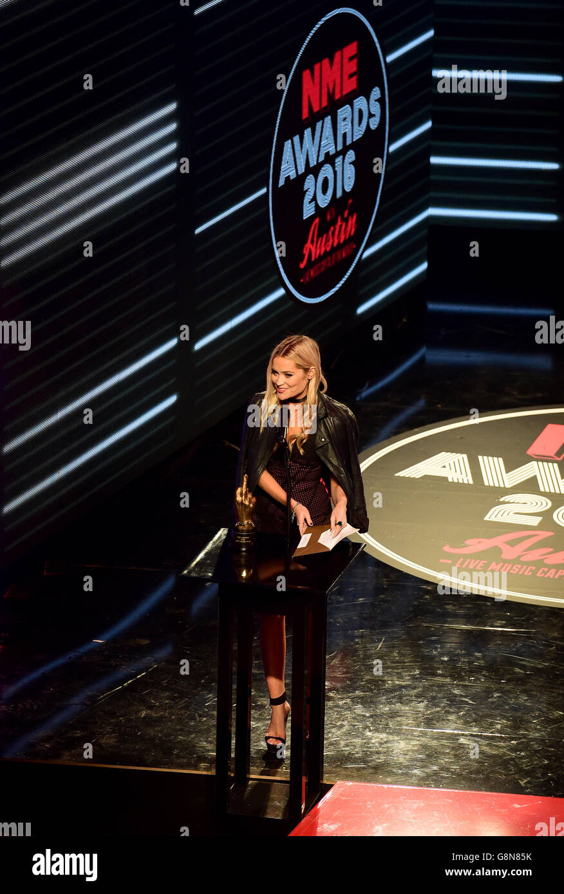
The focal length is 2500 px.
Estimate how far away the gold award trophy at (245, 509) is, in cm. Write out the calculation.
Opposite edges: (244, 475), (243, 552)
True size: about 27.4 cm
Size in pixels = sqrt((244 - 243)^2 + (552 - 475)^2) = 77 px
Distance from the camera = focal length * true size / size in pixels = 2500 * 27.4 / 77 = 889.6 cm
